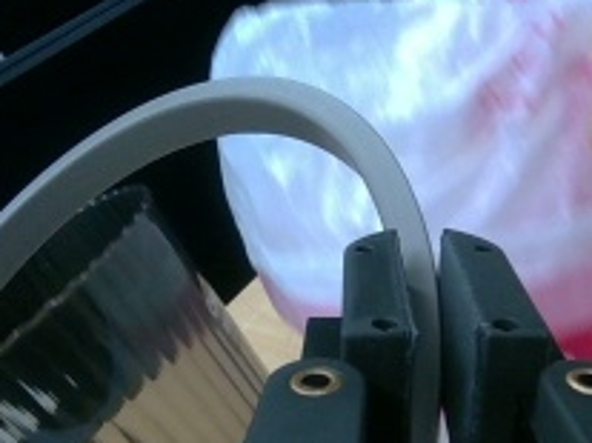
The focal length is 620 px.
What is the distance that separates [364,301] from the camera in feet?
0.271

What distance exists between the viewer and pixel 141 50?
4.514 ft

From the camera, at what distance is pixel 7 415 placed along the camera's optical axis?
23.3cm

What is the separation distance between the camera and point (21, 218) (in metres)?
0.194

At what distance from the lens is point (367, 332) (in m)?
0.074

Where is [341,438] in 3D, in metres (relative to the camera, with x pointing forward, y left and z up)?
(0.061, -0.005, -0.022)

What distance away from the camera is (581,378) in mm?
69

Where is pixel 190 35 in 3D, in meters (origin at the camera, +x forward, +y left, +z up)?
(1.435, 0.230, 0.411)

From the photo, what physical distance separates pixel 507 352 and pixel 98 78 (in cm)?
136.7

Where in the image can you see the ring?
(107,184)

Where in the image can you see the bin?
[38, 398]

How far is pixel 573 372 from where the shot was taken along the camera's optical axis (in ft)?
0.228

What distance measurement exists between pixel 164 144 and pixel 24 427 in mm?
126

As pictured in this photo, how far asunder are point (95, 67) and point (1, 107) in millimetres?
198

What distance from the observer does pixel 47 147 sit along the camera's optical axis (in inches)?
50.87

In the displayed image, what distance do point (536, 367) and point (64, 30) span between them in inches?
53.87
